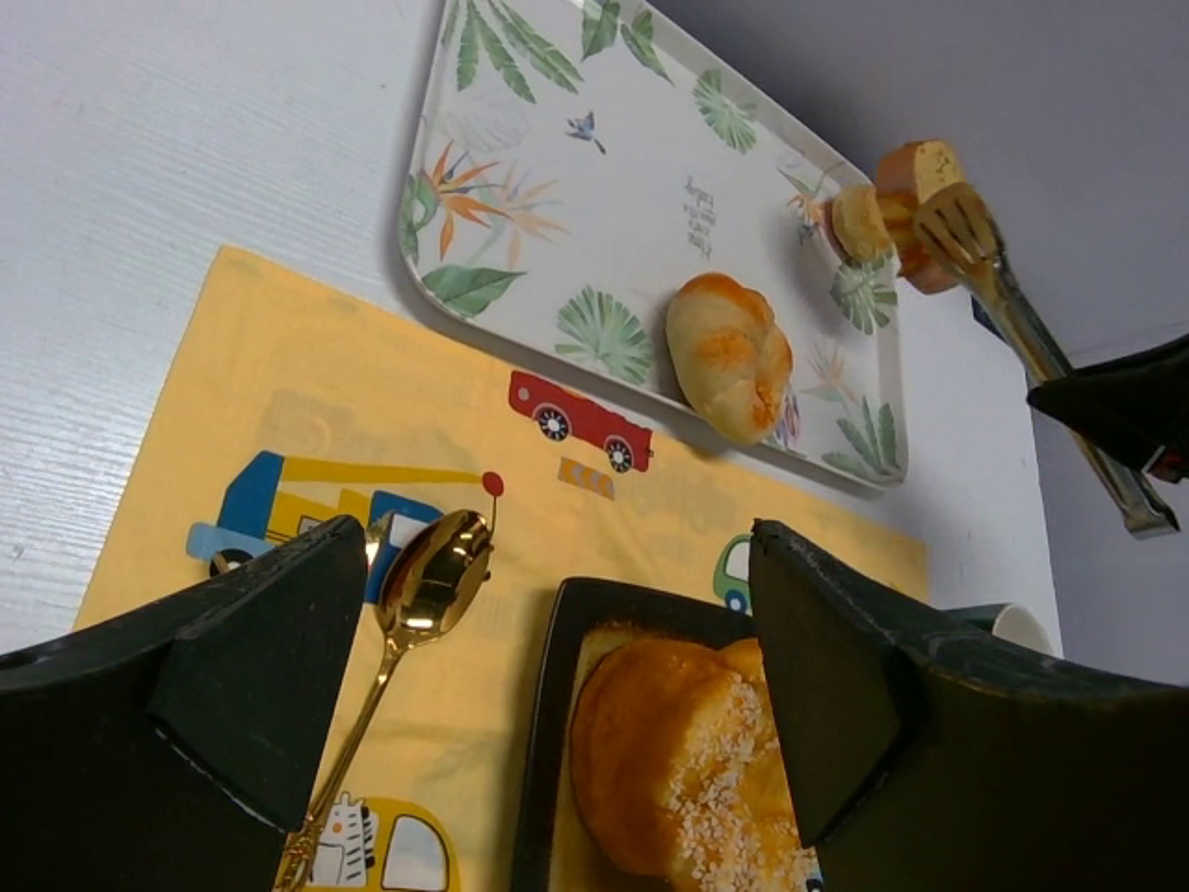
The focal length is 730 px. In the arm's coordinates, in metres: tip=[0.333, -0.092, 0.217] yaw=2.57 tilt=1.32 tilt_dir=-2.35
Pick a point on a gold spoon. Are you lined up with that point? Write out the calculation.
Gold spoon: pixel (435, 577)
Spot straight below the gripper: (273, 628)
Offset right in the picture ≈ 0.056 m
Offset up in the picture ≈ 0.023 m
Picture right, in the arm's axes = (cos(yaw), sin(yaw)) = (cos(2.57), sin(2.57)) = (-0.841, 0.541)
Picture up, in the arm's axes = (-sin(yaw), cos(yaw)) = (-0.541, -0.841)
Move = offset right × picture right + offset up × picture up = 0.056 × (-0.841, 0.541) + 0.023 × (-0.541, -0.841) = (-0.060, 0.011) m
Target = tip + move = (0.333, -0.092) + (-0.060, 0.011) = (0.273, -0.081) m
Length of the move = √((-0.060)² + 0.011²) = 0.061 m
Lined up (within 0.02 m)? 0.061 ≥ 0.02, so no
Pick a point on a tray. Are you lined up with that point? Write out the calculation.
Tray: pixel (601, 166)
Spot straight below the gripper: (273, 628)
Offset right in the picture ≈ 0.151 m
Offset up in the picture ≈ 0.299 m
Picture right, in the arm's axes = (cos(yaw), sin(yaw)) = (cos(2.57), sin(2.57)) = (-0.841, 0.541)
Picture up, in the arm's axes = (-sin(yaw), cos(yaw)) = (-0.541, -0.841)
Move = offset right × picture right + offset up × picture up = 0.151 × (-0.841, 0.541) + 0.299 × (-0.541, -0.841) = (-0.289, -0.170) m
Target = tip + move = (0.333, -0.092) + (-0.289, -0.170) = (0.044, -0.262) m
Length of the move = √((-0.289)² + (-0.170)²) = 0.335 m
Lined up (within 0.02 m)? 0.335 ≥ 0.02, so no
